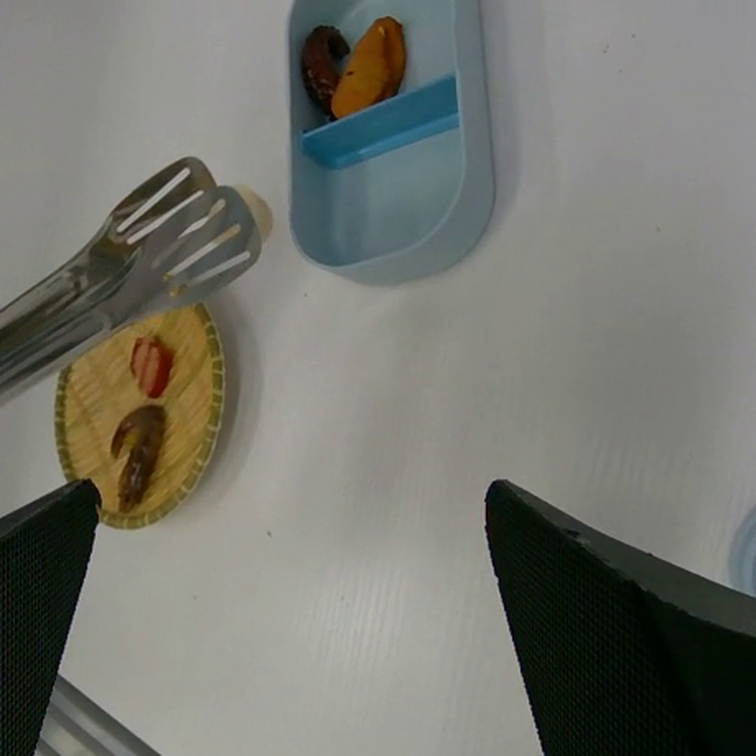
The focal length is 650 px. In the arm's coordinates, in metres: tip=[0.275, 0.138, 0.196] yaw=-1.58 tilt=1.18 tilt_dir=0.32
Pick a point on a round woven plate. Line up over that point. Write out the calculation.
Round woven plate: at (99, 394)
Spot straight below the gripper: (535, 509)
Error right in the image ≈ -0.316 m
Error up in the image ≈ 0.089 m
Image right, in the arm's axes = (cos(yaw), sin(yaw)) = (cos(-1.58), sin(-1.58)) = (-0.009, -1.000)
Image up, in the arm's axes = (-sin(yaw), cos(yaw)) = (1.000, -0.009)
Move = error right × image right + error up × image up = -0.316 × (-0.009, -1.000) + 0.089 × (1.000, -0.009) = (0.092, 0.315) m
Goal = tip + move = (0.275, 0.138) + (0.092, 0.315) = (0.367, 0.453) m
Distance to move = √(0.092² + 0.315²) = 0.328 m
Lined up before moving (within 0.02 m)? 0.328 ≥ 0.02, so no
